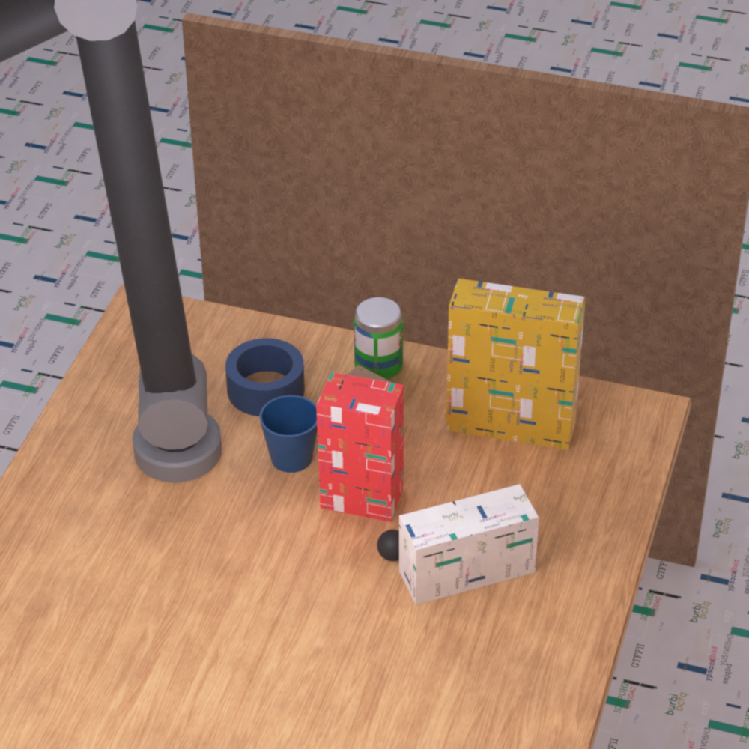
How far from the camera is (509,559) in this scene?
8.332 ft

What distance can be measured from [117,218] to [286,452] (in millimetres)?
416

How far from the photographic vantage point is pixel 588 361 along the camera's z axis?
3.244 meters

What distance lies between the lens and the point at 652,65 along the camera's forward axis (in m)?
4.574

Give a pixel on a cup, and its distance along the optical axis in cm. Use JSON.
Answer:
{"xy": [290, 431], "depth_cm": 273.0}

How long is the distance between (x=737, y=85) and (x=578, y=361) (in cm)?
201.6

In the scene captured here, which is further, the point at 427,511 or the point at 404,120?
the point at 404,120

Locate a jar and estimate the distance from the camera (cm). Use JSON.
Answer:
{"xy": [379, 337], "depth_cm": 277.7}

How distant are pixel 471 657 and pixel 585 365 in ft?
2.892

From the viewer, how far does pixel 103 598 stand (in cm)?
254.6

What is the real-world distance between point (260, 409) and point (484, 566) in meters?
0.420

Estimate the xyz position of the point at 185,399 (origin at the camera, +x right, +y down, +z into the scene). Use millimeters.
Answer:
(-238, 32, 2610)

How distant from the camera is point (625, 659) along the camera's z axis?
3329 millimetres

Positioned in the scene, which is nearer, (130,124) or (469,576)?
(130,124)

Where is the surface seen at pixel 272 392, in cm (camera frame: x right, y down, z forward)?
(-13.6, 2.3, 275.5)

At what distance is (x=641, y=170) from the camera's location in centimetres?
297.5

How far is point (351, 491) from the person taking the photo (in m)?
2.620

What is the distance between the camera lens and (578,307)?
260.9 cm

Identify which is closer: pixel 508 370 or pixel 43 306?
pixel 508 370
